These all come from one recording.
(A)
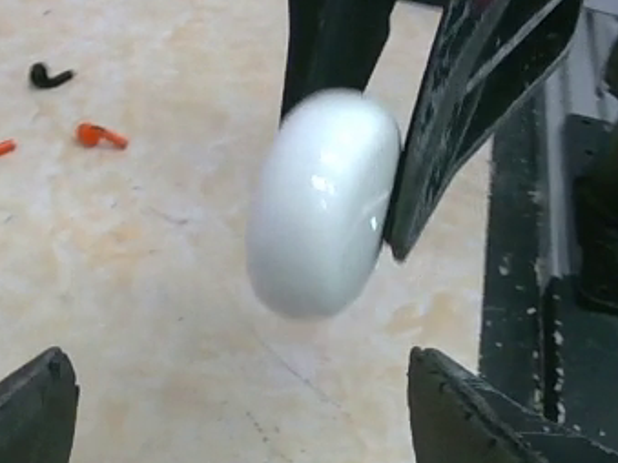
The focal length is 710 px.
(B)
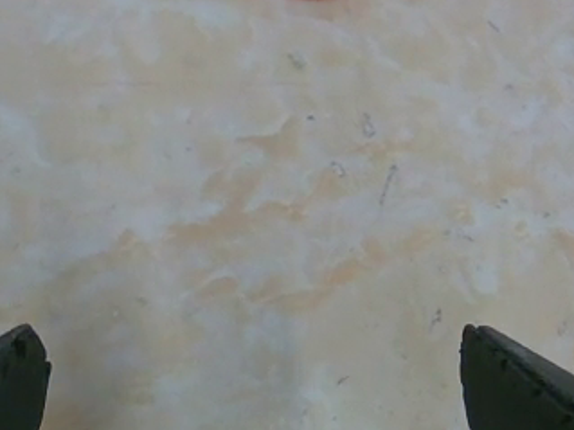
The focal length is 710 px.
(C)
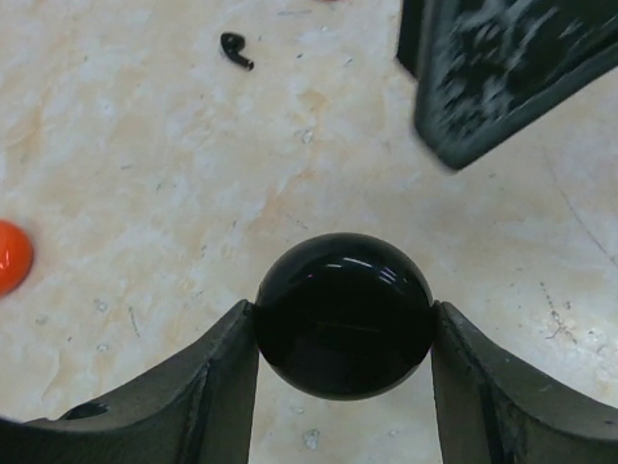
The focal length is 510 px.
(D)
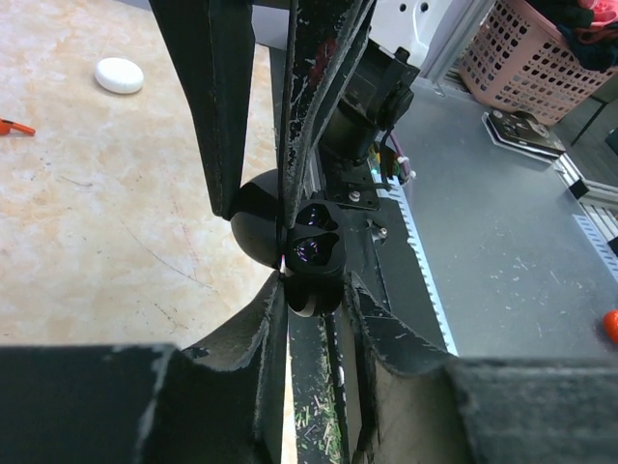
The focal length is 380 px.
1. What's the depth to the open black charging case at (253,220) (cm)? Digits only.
11.9
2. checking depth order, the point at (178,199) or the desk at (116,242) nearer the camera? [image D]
desk at (116,242)
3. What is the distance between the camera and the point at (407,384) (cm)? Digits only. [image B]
25.9
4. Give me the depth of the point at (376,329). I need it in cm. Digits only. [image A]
38.7
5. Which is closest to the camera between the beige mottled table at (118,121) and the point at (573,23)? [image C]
point at (573,23)
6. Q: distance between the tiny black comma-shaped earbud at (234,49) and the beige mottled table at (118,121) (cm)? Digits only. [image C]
9.2
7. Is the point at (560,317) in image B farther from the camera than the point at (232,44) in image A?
no
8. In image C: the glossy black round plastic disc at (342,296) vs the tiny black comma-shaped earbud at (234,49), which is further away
tiny black comma-shaped earbud
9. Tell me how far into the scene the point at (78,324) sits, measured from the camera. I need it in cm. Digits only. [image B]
22.1
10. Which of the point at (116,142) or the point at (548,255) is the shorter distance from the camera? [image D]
point at (116,142)
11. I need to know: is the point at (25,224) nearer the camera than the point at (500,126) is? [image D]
yes
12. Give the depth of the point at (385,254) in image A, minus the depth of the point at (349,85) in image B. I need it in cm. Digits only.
13.9
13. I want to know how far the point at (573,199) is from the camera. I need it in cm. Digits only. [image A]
48.9
